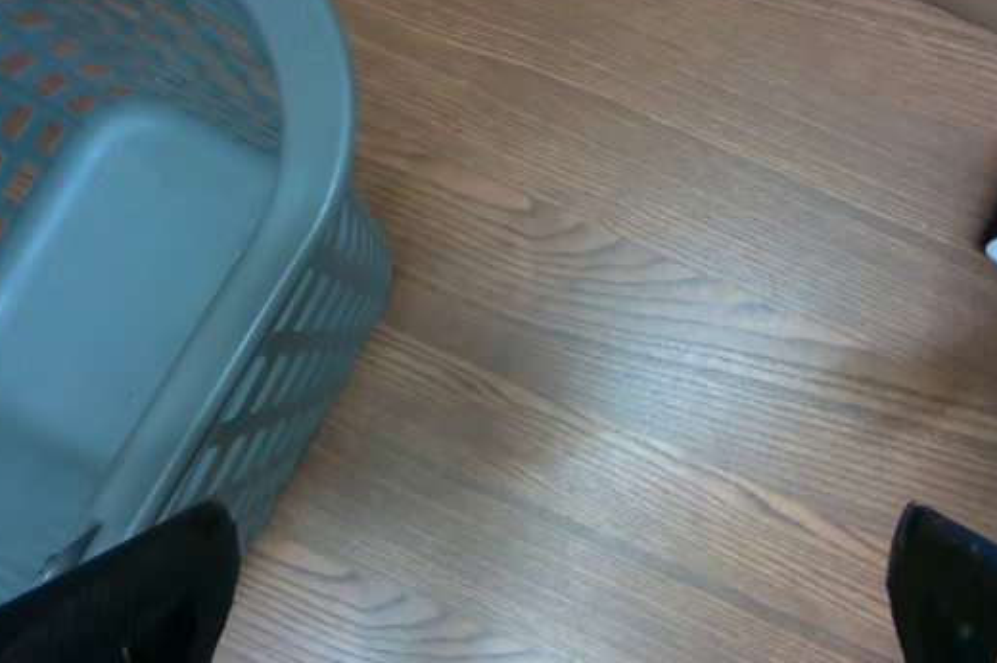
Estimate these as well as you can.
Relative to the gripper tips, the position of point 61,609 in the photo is lower.
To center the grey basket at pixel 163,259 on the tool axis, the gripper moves 0.28 meters to the left and 0.08 meters down.
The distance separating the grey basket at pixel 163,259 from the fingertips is 0.44 meters.
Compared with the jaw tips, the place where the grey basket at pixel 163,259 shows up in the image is higher.
